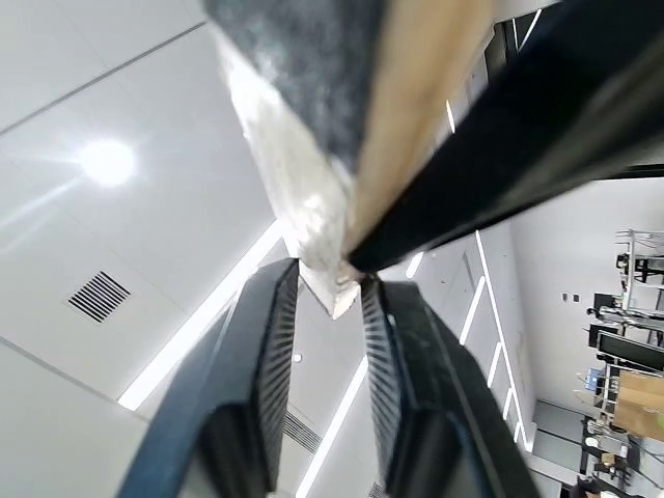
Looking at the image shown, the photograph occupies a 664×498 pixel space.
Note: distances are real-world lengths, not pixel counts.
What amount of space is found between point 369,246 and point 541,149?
0.039 m

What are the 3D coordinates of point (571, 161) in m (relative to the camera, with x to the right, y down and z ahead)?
(0.042, -0.017, 0.055)

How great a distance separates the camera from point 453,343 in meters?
0.067

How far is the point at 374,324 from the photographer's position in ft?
0.255

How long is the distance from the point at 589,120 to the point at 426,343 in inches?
1.86

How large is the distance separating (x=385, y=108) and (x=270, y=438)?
0.069 m

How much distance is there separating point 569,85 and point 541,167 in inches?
0.50

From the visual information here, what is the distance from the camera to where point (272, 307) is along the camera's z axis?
0.069 metres

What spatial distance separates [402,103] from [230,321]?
54 millimetres

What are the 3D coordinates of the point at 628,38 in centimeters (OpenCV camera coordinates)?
(4.3, -3.1, 4.4)

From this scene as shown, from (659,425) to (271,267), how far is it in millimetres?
1388

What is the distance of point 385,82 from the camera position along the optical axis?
0.174 feet

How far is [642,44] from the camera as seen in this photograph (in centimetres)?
4.3

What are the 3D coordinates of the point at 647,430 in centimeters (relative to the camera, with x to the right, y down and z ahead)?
(98.0, 53.5, 95.3)

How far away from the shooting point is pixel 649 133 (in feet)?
0.174

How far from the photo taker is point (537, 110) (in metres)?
0.053

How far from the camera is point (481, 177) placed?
0.197 ft

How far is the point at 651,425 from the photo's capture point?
0.936m
